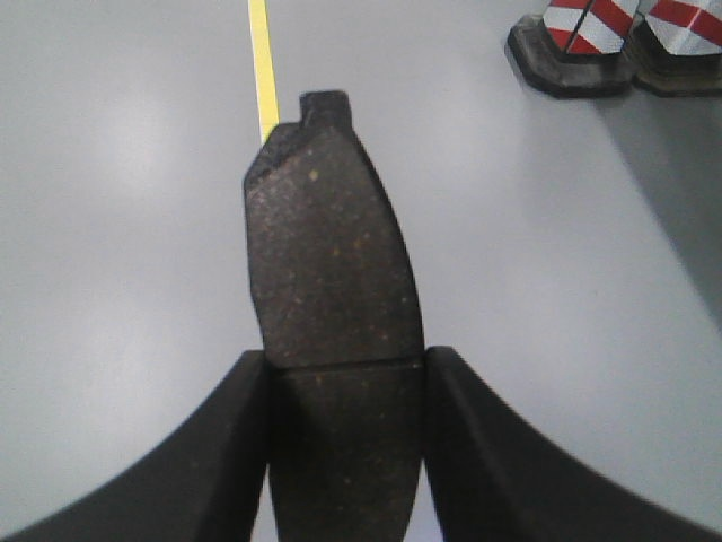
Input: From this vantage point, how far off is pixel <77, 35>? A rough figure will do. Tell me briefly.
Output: Pixel <77, 35> has a depth from the camera of 1.7 metres.
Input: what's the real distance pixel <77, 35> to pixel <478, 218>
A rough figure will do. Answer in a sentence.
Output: Pixel <478, 218> lies at a distance from pixel <77, 35> of about 1.3 metres.
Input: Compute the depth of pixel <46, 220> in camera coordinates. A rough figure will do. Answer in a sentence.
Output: From the look of it, pixel <46, 220> is 1.3 metres from the camera.
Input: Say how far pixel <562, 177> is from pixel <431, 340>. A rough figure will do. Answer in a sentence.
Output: Pixel <431, 340> lies at a distance from pixel <562, 177> of about 0.7 metres.
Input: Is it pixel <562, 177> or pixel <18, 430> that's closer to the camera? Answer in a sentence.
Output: Looking at pixel <562, 177> and pixel <18, 430>, the camera sits closer to pixel <18, 430>.
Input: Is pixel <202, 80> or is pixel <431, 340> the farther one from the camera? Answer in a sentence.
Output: Of the two, pixel <202, 80> and pixel <431, 340>, the farther is pixel <202, 80>.
